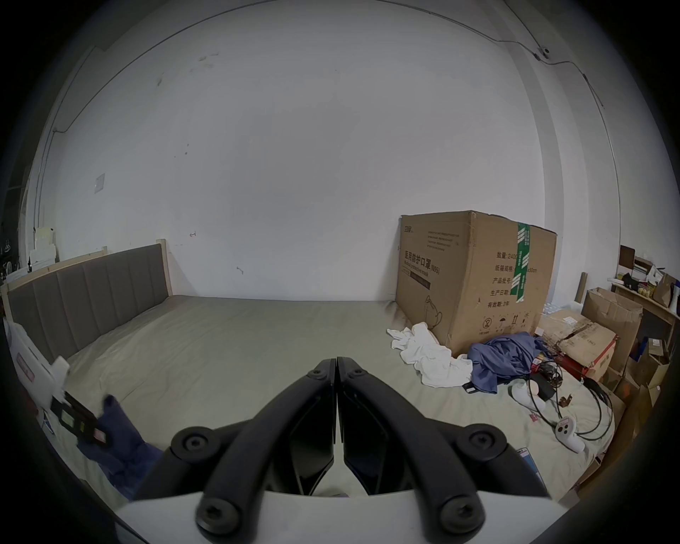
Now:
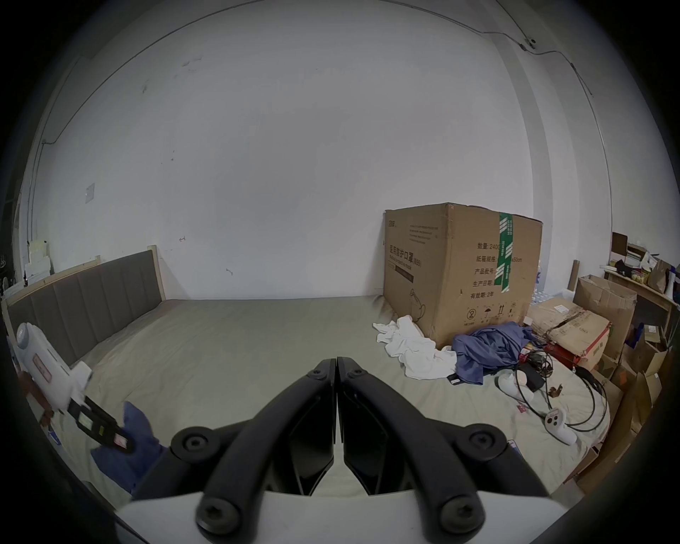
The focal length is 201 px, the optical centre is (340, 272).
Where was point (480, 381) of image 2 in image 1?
[495, 390]
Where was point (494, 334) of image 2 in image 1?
[508, 343]
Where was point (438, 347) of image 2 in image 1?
[454, 356]
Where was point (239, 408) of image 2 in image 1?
[250, 413]
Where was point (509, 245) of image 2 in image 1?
[526, 255]
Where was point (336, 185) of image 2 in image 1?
[353, 188]
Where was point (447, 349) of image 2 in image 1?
[462, 358]
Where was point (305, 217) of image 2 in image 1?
[321, 219]
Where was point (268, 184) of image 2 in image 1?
[284, 183]
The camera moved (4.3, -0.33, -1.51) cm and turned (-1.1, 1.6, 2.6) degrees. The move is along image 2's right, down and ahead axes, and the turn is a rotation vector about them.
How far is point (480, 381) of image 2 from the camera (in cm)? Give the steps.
Same point in image 1: (495, 390)
Lens distortion: too large to triangulate
Estimated depth ~ 43.2 cm
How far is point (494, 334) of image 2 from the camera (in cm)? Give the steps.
Same point in image 1: (508, 343)
Lens distortion: too large to triangulate
Estimated depth ~ 52.4 cm
